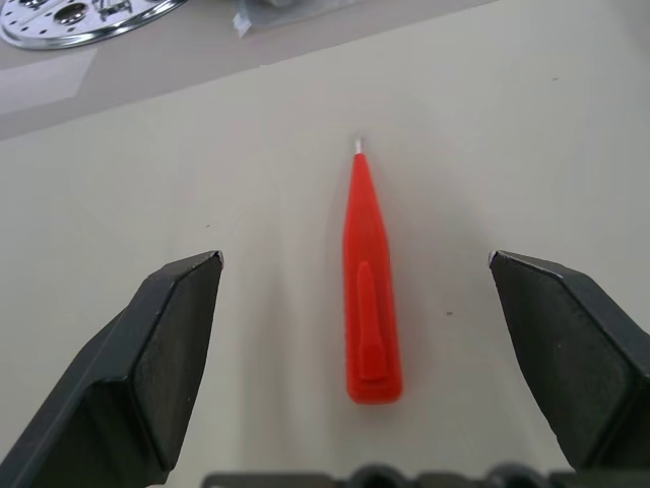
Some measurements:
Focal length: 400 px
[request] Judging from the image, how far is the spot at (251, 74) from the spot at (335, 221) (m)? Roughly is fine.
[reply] 0.13 m
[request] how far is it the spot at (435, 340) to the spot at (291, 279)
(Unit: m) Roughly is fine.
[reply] 0.06 m
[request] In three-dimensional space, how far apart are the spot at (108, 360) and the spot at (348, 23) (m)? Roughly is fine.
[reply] 0.26 m
